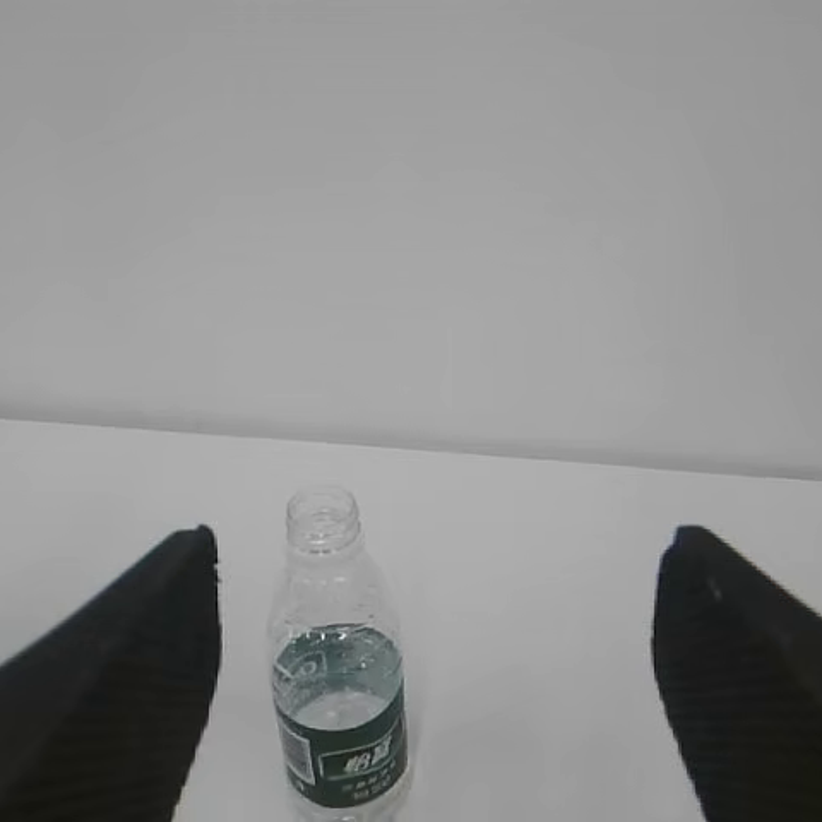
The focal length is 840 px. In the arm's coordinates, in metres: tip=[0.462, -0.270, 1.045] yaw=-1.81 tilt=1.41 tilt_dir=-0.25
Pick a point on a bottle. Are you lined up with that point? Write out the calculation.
Bottle: pixel (338, 660)
Where the gripper would land if it went straight down: below the picture
Offset right in the picture ≈ -0.025 m
Offset up in the picture ≈ 0.140 m
Picture right, in the arm's axes = (cos(yaw), sin(yaw)) = (cos(-1.81), sin(-1.81)) = (-0.237, -0.972)
Picture up, in the arm's axes = (-sin(yaw), cos(yaw)) = (0.972, -0.237)
Move = offset right × picture right + offset up × picture up = -0.025 × (-0.237, -0.972) + 0.140 × (0.972, -0.237) = (0.142, -0.009) m
Goal = tip + move = (0.462, -0.270) + (0.142, -0.009) = (0.604, -0.279) m
Distance to move = √(0.142² + (-0.009)²) = 0.142 m
Lined up (within 0.02 m)? 0.142 ≥ 0.02, so no
